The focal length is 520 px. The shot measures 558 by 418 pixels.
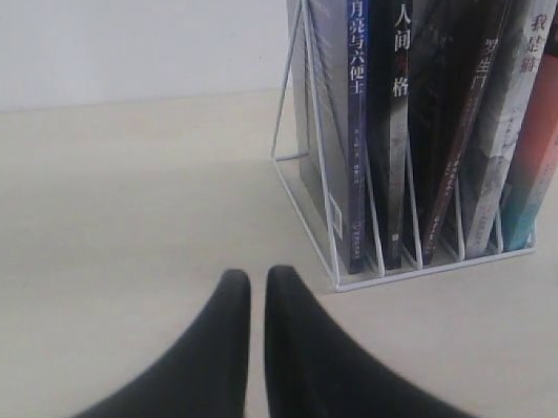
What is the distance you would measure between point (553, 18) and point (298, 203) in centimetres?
24.3

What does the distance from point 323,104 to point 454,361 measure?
19.7cm

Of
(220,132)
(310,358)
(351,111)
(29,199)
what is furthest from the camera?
(220,132)

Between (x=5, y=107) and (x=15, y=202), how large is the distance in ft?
0.71

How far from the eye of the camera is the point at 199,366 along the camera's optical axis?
75 mm

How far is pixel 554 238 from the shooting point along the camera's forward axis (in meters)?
0.43

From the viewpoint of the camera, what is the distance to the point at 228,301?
100mm

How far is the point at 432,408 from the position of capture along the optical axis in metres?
0.07

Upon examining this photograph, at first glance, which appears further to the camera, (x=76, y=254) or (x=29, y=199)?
(x=29, y=199)

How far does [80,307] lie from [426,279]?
25.9cm

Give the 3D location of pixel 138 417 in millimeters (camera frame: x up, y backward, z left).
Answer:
(-24, -59, 16)

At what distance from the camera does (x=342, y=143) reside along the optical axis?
369 millimetres

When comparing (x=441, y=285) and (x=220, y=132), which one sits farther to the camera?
(x=220, y=132)

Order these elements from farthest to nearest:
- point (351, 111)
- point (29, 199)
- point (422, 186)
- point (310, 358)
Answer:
1. point (29, 199)
2. point (422, 186)
3. point (351, 111)
4. point (310, 358)

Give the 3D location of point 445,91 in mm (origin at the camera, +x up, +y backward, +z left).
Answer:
(80, -356, -113)

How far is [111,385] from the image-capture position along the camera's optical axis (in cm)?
32.2

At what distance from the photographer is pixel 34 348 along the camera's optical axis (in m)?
0.35

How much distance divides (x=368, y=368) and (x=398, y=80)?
0.28 metres

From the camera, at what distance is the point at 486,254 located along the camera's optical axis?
1.360ft

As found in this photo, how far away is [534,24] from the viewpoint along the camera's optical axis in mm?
312

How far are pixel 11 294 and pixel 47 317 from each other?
44mm

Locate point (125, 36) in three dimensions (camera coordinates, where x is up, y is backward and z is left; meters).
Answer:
(0.209, -0.615, 0.185)

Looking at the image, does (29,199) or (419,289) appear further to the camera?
(29,199)
